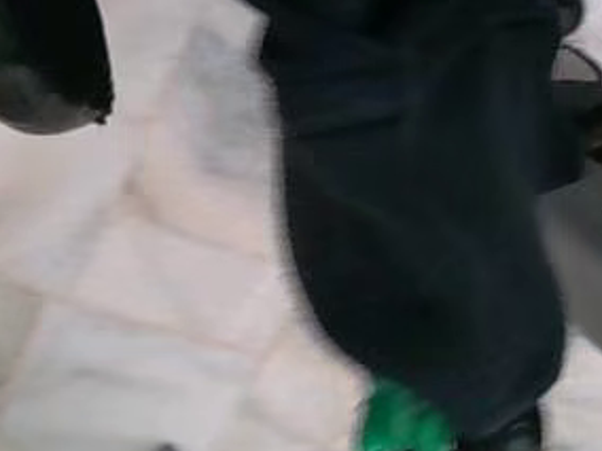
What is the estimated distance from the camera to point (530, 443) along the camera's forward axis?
0.259 metres

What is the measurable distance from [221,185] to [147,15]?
21.2cm

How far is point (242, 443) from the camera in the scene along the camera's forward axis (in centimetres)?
116.8

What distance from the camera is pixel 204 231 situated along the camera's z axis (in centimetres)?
100.6

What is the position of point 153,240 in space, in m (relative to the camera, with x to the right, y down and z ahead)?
(-0.174, 0.017, 1.007)

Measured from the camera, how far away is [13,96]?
0.086 meters

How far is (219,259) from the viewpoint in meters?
1.026

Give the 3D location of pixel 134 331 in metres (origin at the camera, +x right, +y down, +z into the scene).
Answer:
(-0.207, 0.131, 1.064)

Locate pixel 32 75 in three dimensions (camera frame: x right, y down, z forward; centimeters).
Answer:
(-2.6, -1.5, 8.1)

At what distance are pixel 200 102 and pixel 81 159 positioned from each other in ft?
0.489

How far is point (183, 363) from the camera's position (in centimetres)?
109.3

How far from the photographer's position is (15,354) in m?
1.069

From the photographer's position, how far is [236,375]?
1.109 meters

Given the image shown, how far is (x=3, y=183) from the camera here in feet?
3.137
